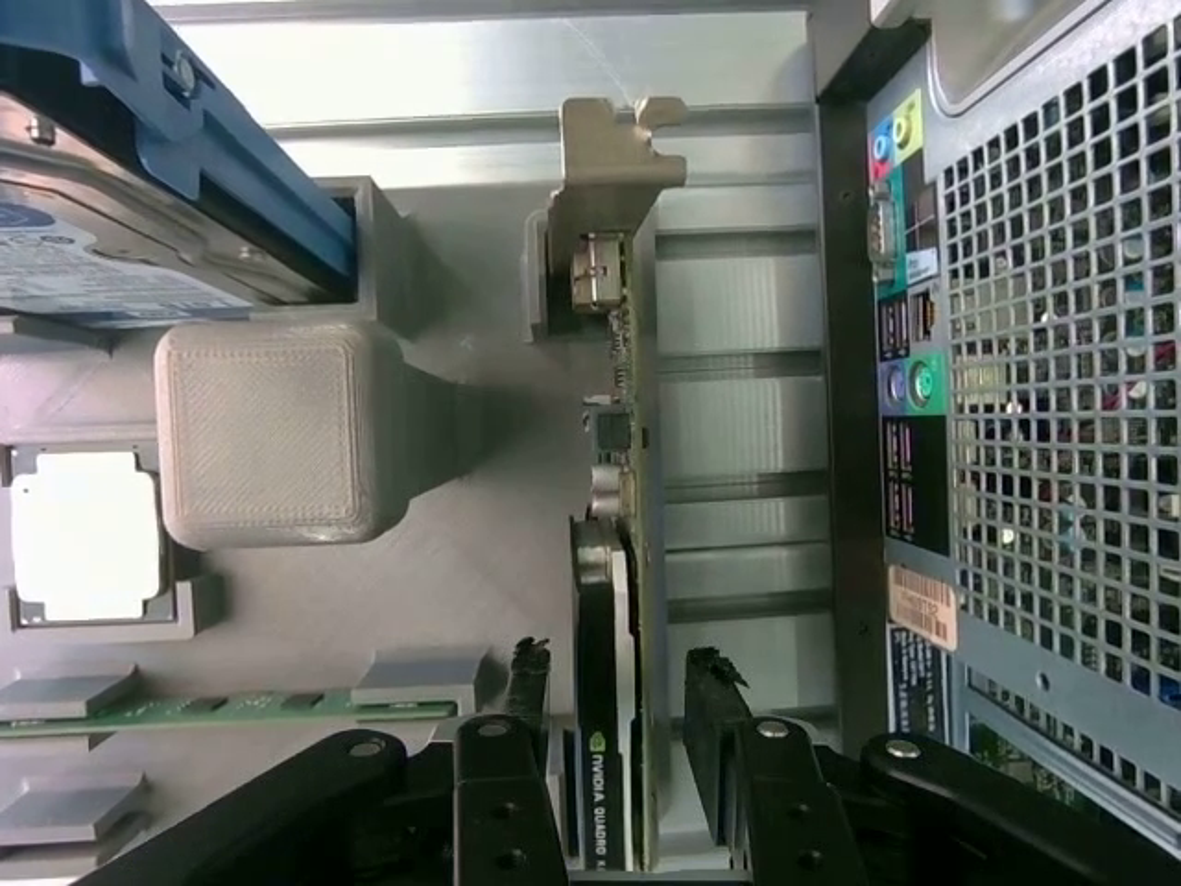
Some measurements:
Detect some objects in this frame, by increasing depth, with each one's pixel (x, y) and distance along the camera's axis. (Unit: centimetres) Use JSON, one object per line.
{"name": "gray plastic box", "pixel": [272, 432], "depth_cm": 8.9}
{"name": "hard drive", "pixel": [137, 189], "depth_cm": 10.5}
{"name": "green RAM module", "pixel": [248, 709], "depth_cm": 21.4}

